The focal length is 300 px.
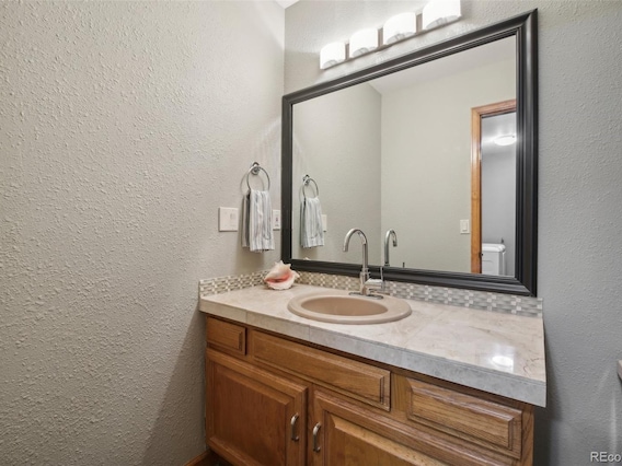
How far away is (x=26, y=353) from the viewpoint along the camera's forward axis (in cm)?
90

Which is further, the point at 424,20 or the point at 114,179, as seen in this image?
the point at 424,20

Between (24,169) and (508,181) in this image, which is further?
(508,181)

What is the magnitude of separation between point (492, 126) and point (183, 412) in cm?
175

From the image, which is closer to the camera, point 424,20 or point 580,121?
point 580,121

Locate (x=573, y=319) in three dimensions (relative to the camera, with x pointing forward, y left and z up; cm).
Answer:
(100, -88, -29)

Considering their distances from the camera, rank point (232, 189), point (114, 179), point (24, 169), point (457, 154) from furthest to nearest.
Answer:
point (232, 189) > point (457, 154) > point (114, 179) > point (24, 169)

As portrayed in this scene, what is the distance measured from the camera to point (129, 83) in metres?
1.11

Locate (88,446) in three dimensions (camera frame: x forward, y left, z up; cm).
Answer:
(102, 76, -73)

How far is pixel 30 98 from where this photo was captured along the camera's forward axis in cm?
89

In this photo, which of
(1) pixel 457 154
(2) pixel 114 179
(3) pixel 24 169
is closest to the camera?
(3) pixel 24 169

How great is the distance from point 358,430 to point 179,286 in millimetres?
886

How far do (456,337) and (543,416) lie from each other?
53 cm

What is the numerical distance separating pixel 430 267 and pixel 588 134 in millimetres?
692

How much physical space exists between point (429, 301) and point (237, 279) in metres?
0.92

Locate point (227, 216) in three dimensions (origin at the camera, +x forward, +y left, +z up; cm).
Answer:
(146, 41, 8)

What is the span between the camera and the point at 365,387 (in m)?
0.87

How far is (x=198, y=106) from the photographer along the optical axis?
134cm

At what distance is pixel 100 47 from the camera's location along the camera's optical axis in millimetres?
1029

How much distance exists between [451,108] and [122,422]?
180 cm

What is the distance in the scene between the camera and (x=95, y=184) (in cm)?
103

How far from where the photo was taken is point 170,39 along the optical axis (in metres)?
1.23

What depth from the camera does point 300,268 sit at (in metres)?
1.72
